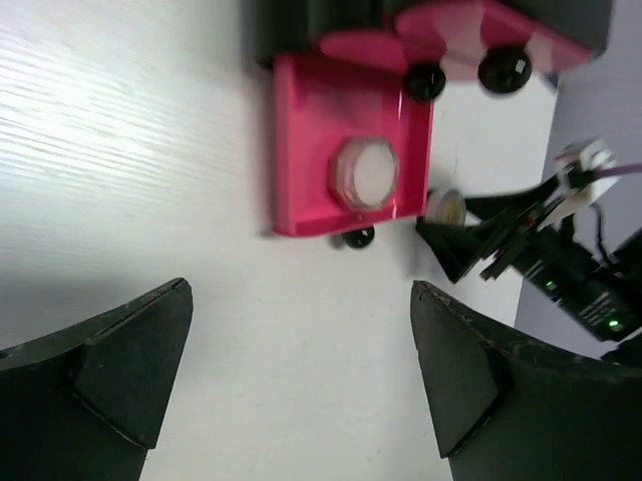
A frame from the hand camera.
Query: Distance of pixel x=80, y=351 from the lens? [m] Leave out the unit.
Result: 0.081
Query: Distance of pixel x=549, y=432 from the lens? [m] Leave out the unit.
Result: 0.061
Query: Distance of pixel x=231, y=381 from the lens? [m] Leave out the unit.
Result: 0.324
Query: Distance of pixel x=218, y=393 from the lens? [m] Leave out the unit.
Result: 0.318
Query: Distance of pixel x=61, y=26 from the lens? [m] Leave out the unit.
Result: 0.217
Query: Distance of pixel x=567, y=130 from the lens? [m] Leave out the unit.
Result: 0.708
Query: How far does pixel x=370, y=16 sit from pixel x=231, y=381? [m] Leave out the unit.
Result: 0.279
